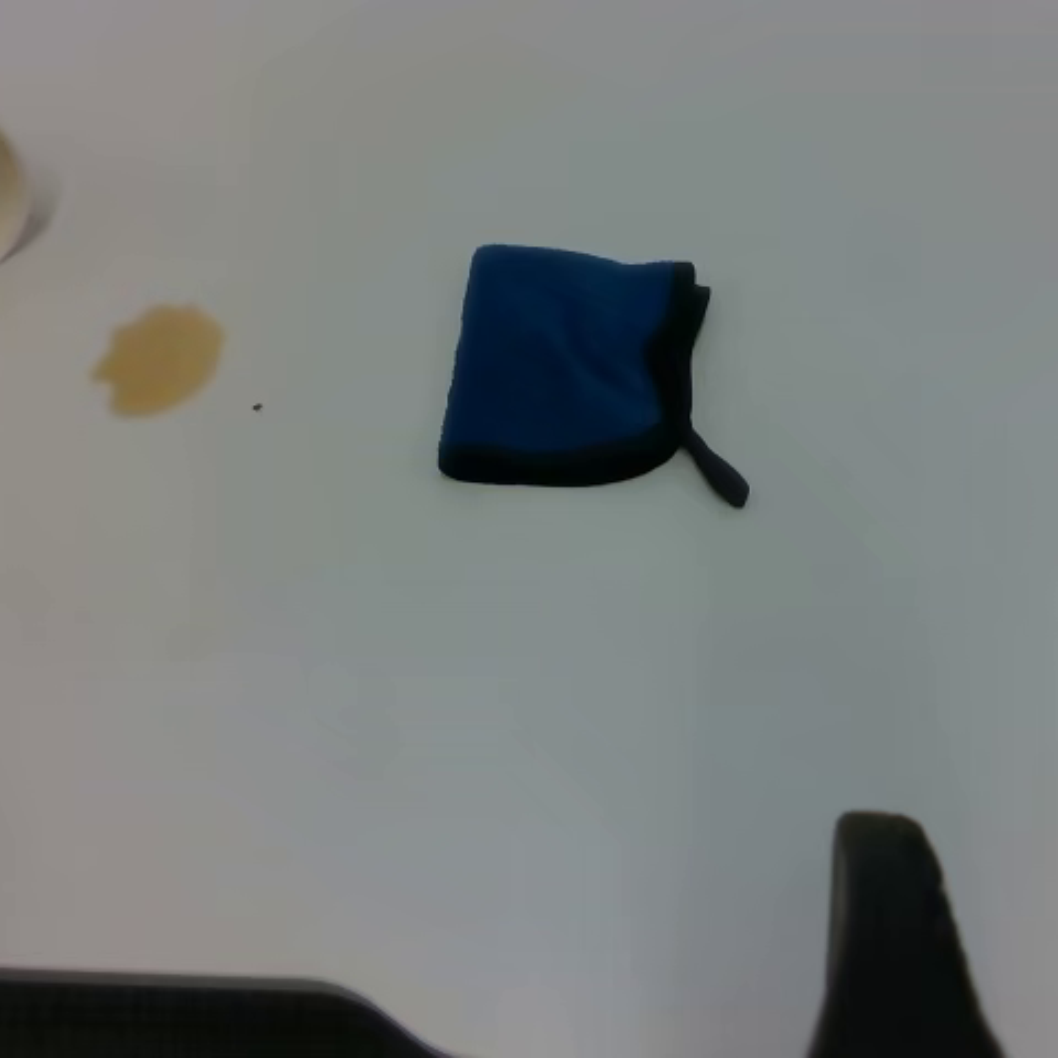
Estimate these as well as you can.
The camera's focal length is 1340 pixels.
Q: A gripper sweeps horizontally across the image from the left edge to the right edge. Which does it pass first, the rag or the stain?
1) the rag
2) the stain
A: 2)
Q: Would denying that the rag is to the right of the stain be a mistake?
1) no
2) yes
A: 2)
